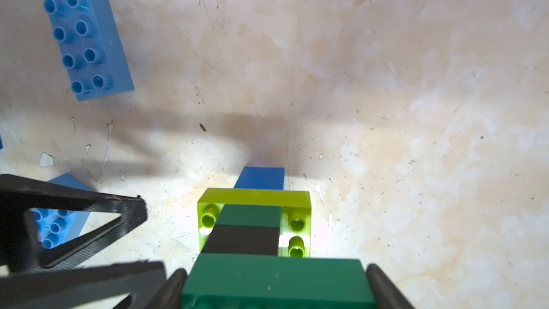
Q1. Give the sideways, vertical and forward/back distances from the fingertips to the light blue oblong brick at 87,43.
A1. Left by 12 centimetres, up by 7 centimetres, forward by 11 centimetres.

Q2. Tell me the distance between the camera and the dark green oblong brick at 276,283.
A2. About 8 centimetres.

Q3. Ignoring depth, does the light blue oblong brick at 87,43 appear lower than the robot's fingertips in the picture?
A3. No.

